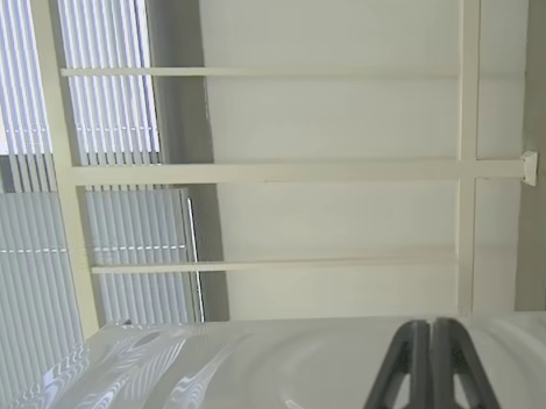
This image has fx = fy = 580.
Checking: how far is the spot at pixel (316, 361) from my camera right now?
The camera sees the spot at pixel (316, 361) at a depth of 622mm.
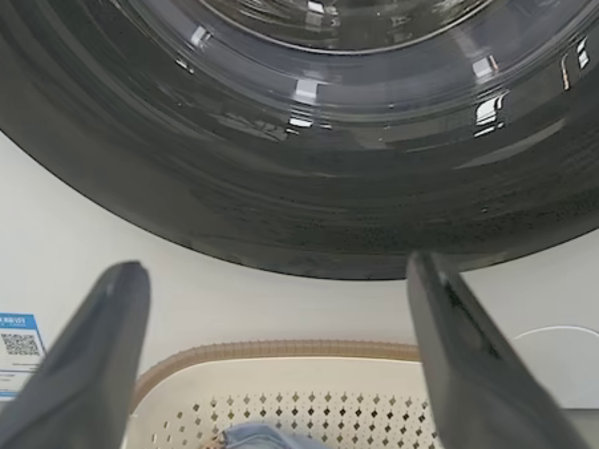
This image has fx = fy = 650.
Checking: how far is the spot at pixel (250, 164) from my camera right now?
The camera sees the spot at pixel (250, 164) at a depth of 362mm.
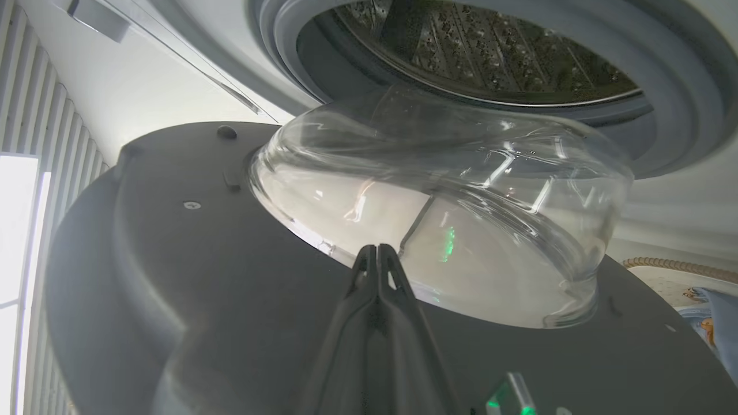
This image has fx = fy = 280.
Checking: how far is the spot at pixel (568, 103) from my camera right now?
The camera sees the spot at pixel (568, 103) at a depth of 309mm.
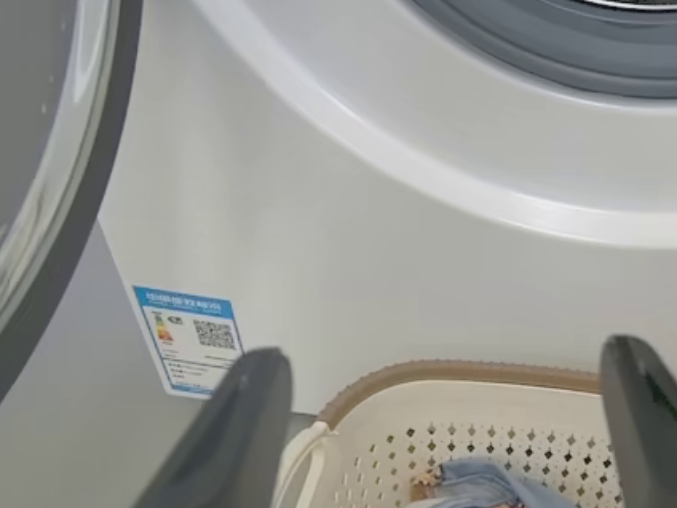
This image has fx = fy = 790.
Checking: how far is the spot at pixel (262, 64) from my camera right now?
The camera sees the spot at pixel (262, 64) at a depth of 370mm.
